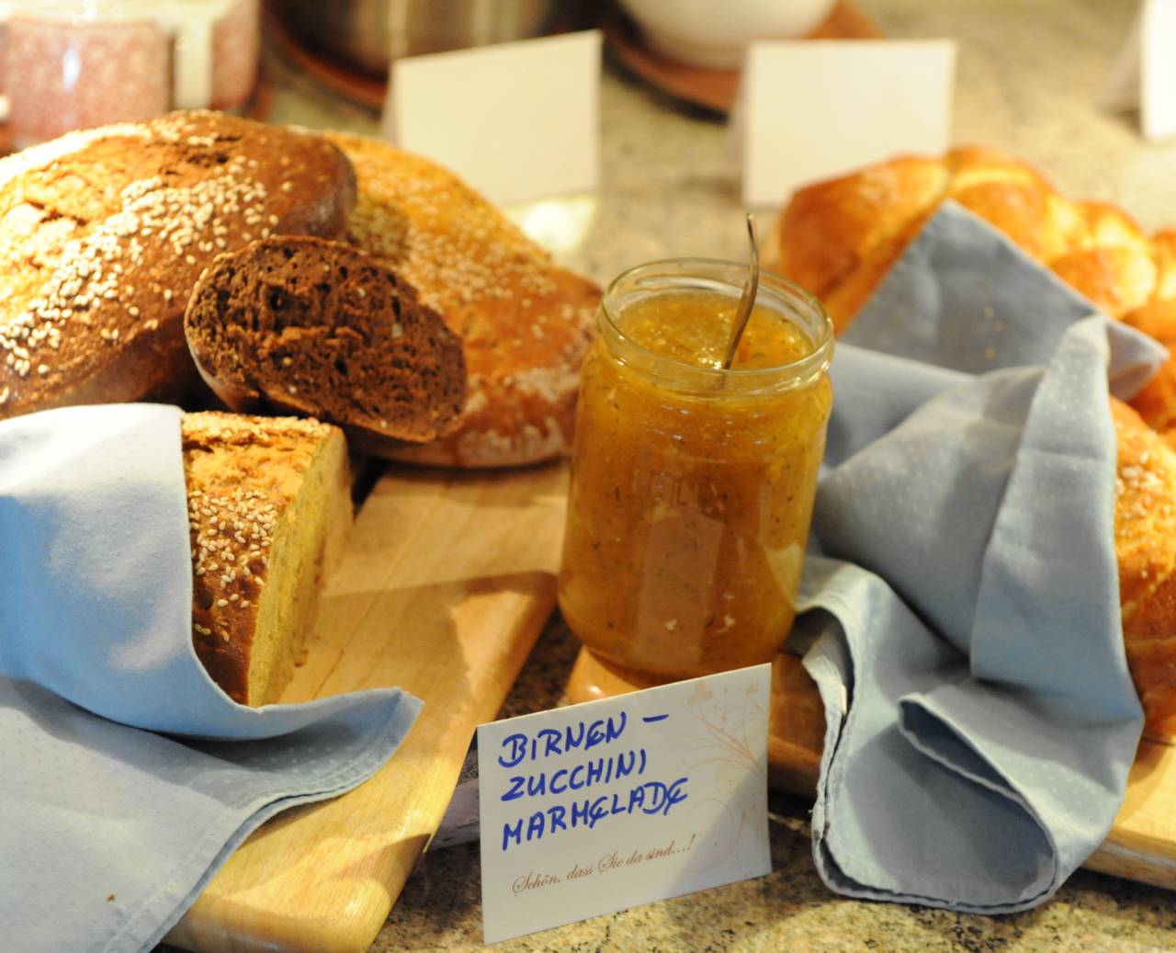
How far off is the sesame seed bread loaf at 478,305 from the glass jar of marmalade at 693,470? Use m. 0.190 m
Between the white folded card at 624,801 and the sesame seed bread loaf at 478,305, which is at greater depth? the sesame seed bread loaf
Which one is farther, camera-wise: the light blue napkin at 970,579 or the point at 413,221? the point at 413,221
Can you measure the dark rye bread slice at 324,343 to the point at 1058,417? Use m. 0.270 m
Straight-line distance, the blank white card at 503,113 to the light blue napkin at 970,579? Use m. 0.409 m
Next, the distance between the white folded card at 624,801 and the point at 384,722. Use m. 0.089 m
